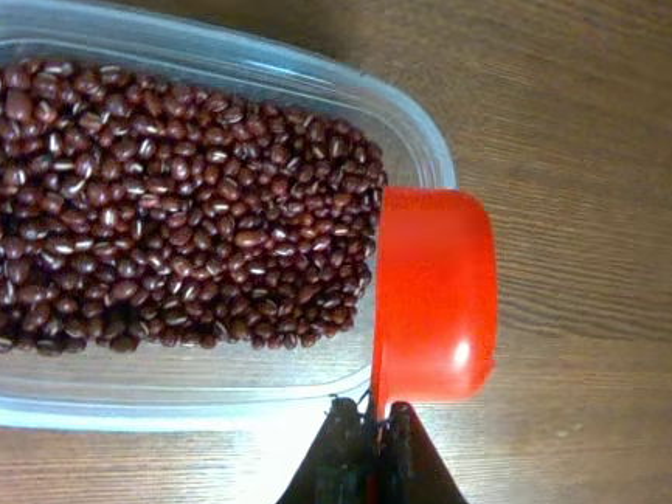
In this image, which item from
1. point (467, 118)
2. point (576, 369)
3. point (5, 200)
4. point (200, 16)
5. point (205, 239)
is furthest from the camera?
point (576, 369)

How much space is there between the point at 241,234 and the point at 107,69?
67 millimetres

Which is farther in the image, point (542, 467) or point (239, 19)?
point (542, 467)

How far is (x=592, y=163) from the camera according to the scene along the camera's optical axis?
0.268 meters

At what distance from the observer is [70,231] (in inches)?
6.47

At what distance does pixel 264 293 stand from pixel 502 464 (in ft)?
0.654

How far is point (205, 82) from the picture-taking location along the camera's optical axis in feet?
0.527

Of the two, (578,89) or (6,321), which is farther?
(578,89)

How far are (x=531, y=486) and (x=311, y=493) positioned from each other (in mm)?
301

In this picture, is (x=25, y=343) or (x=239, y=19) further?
(x=239, y=19)

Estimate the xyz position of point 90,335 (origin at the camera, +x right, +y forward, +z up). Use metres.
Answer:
(-0.077, 0.167, -0.026)

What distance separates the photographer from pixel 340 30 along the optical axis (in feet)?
0.715

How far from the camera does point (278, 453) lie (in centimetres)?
25.6

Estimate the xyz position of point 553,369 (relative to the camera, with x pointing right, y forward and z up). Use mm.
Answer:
(130, 292, -71)

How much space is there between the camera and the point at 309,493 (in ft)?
0.204

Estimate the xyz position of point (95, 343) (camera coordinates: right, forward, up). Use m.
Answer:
(-0.079, 0.175, -0.030)

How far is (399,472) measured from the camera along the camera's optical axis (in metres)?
0.066

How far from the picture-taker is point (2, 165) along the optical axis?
0.494ft

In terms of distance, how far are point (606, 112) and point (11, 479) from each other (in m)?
0.336

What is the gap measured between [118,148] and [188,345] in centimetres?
7.0

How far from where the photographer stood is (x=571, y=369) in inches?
11.65

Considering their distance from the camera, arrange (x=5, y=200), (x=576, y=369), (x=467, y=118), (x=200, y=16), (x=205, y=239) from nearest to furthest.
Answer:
1. (x=5, y=200)
2. (x=205, y=239)
3. (x=200, y=16)
4. (x=467, y=118)
5. (x=576, y=369)

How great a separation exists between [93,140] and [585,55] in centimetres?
23.7
